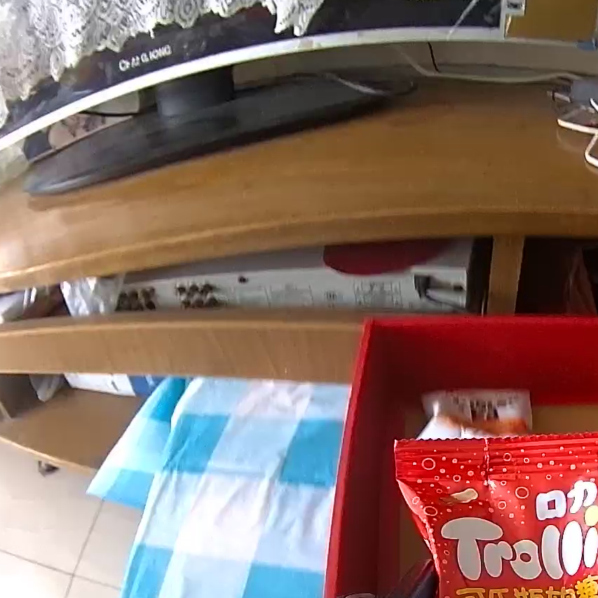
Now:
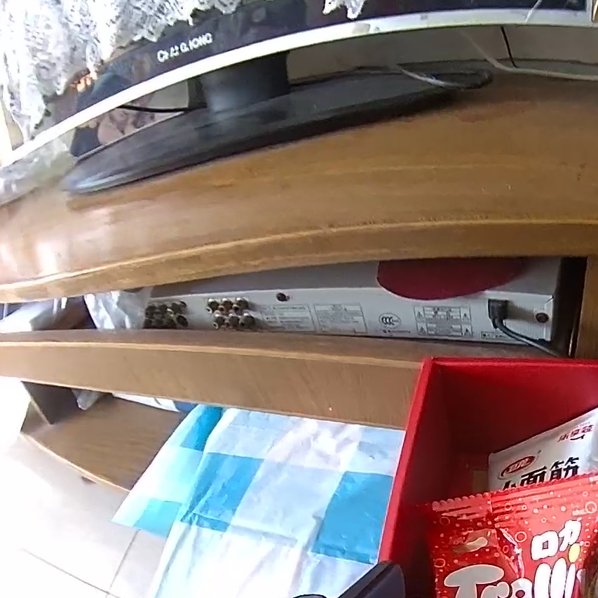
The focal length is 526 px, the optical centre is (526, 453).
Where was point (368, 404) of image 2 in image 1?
[319, 365]
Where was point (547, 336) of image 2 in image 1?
[462, 303]
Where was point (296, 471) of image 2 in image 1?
[259, 422]
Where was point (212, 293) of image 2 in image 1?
[180, 278]
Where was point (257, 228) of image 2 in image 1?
[231, 219]
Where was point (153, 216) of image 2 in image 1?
[131, 211]
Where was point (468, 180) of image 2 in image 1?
[399, 178]
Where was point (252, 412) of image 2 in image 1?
[217, 379]
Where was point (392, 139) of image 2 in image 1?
[334, 143]
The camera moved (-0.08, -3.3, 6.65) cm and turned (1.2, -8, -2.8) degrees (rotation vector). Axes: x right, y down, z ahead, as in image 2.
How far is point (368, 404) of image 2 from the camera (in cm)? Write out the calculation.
Match in image 1: (319, 365)
Lens distortion: too large to triangulate
Depth ~ 29.8 cm
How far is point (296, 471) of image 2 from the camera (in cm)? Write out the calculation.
Match in image 1: (259, 422)
Lens distortion: too large to triangulate
Depth ~ 28.7 cm
